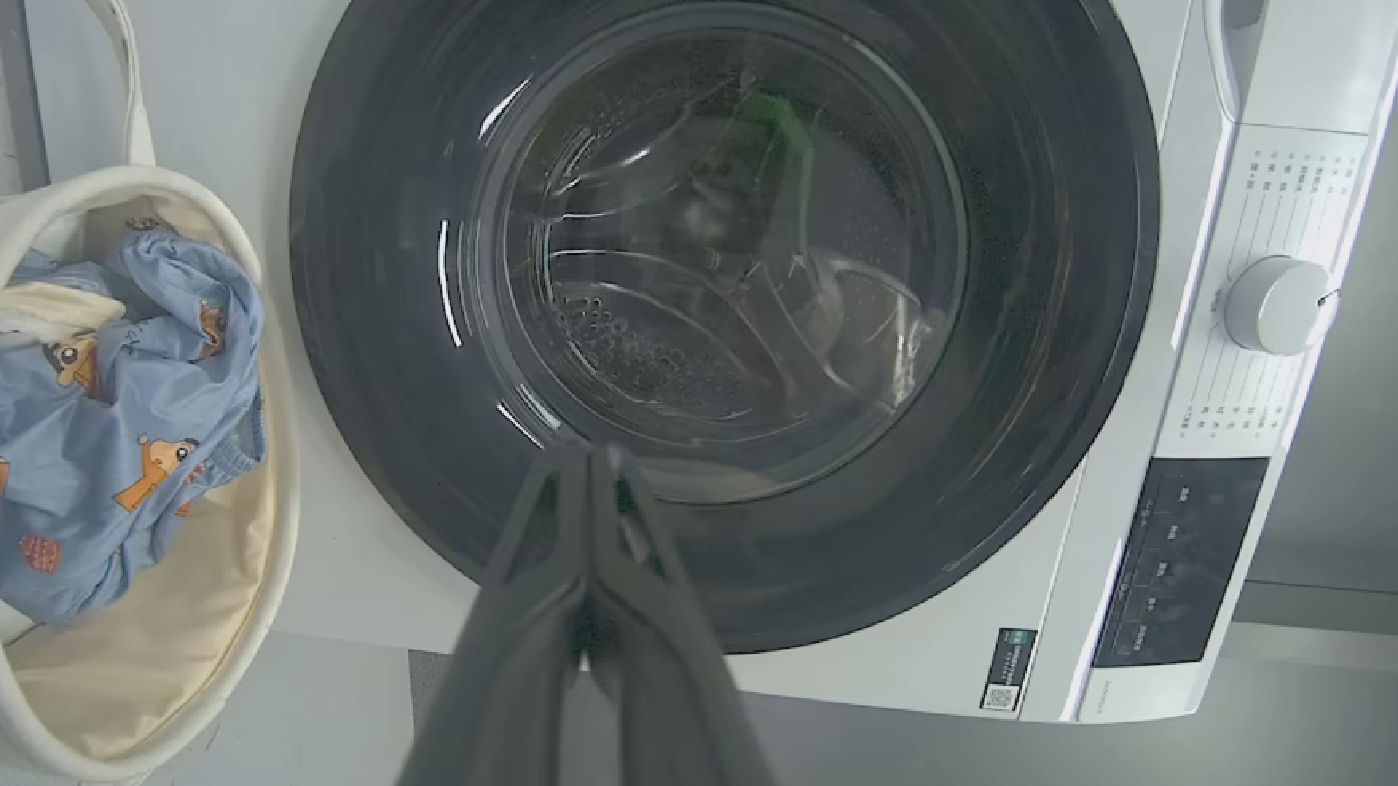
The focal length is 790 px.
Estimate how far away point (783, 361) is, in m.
0.511
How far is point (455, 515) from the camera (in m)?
0.506
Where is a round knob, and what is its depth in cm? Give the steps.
Location: (1282, 298)
Opposite edges: (1225, 294), (1333, 316)
Apparent size = sqrt((1333 - 1225)**2 + (316 - 294)**2) = 110 px
Real size ~ 6.6 cm
Depth = focal length * real size / apparent size = 790 * 6.6 / 110 = 47.4 cm
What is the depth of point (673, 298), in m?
0.517
